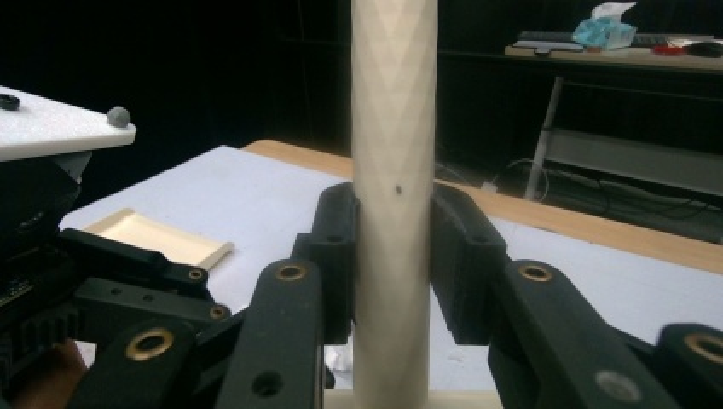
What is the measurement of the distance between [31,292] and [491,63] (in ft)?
3.759

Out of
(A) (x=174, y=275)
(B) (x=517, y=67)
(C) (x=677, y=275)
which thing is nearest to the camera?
(A) (x=174, y=275)

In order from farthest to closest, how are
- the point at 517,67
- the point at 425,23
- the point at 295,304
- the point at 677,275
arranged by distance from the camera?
1. the point at 517,67
2. the point at 677,275
3. the point at 425,23
4. the point at 295,304

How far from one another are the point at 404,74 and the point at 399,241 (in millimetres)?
40

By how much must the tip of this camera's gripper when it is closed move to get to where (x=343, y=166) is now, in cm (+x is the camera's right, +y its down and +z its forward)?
(-3.7, -7.0, 50.3)

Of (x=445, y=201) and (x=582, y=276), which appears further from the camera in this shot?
(x=582, y=276)

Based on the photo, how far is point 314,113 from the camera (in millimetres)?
1691

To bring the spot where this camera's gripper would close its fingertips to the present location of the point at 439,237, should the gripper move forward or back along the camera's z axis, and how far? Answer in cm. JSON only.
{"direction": "back", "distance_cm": 2.2}

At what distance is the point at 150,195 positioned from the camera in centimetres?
52.7

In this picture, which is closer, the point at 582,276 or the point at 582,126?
the point at 582,276

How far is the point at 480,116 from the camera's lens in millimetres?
1769

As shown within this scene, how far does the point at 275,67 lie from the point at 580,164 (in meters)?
1.347

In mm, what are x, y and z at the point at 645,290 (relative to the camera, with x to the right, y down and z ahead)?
(268, 81, 346)

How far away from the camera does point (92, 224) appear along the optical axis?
43.3 centimetres

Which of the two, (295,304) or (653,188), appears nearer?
(295,304)

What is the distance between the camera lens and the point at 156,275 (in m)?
0.124

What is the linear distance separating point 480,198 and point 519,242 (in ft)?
0.399

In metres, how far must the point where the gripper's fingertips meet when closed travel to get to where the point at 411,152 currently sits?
0.030

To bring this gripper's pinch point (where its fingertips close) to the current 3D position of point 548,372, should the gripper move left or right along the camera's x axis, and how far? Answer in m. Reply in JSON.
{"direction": "right", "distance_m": 0.019}

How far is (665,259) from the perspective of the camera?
1.303 ft

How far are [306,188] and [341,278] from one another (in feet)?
1.524

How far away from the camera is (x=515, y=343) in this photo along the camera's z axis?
2.72 inches

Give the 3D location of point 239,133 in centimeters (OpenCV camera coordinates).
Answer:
(-45.6, -26.6, 139.5)

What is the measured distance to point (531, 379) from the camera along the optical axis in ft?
0.209

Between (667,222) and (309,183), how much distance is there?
162.0 centimetres

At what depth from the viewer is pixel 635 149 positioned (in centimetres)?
143.4

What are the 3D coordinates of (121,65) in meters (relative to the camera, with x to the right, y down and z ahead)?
(-0.615, -0.358, 0.948)
